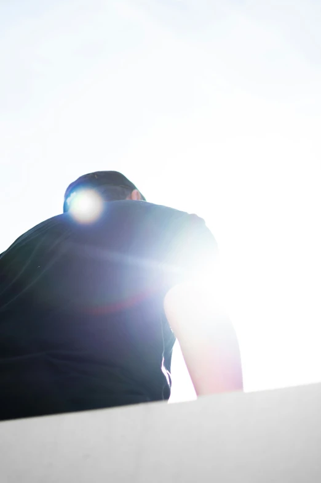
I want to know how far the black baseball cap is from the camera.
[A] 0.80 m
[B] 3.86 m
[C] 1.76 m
C
